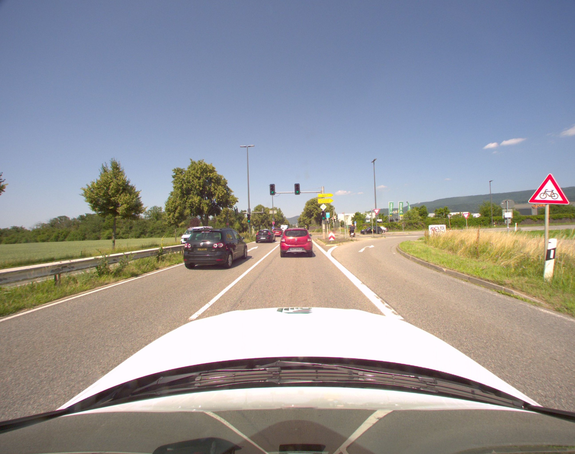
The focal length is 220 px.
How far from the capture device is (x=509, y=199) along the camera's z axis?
560cm

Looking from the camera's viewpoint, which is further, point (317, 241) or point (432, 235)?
point (317, 241)

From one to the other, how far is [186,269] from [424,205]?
81.7 metres

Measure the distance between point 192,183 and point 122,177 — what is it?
1920 centimetres

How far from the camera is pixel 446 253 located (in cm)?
1003

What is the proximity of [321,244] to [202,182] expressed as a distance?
3280cm

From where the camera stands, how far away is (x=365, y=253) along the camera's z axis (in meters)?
12.6

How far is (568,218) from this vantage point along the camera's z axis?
44736 mm

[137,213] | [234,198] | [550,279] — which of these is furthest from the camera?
[234,198]

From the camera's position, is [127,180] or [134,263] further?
[127,180]

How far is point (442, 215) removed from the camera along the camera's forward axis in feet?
239

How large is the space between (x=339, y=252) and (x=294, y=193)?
49.3 ft

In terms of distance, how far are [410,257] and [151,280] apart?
1029 centimetres

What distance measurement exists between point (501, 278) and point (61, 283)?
10814 mm

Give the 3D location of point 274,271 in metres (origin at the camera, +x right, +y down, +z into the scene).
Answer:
(-0.61, 1.60, 7.67)

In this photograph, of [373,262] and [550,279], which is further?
[373,262]

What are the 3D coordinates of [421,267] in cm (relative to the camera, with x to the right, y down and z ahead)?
(481, 151, 798)

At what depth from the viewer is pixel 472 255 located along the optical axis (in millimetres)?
8830

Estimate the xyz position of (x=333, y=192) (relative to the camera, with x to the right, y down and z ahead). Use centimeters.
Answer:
(525, -411, 2668)

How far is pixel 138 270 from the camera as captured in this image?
290 inches

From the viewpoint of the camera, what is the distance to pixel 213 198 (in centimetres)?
4523

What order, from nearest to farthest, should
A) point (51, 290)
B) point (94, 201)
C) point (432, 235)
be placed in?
point (51, 290)
point (432, 235)
point (94, 201)

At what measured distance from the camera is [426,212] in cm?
7234
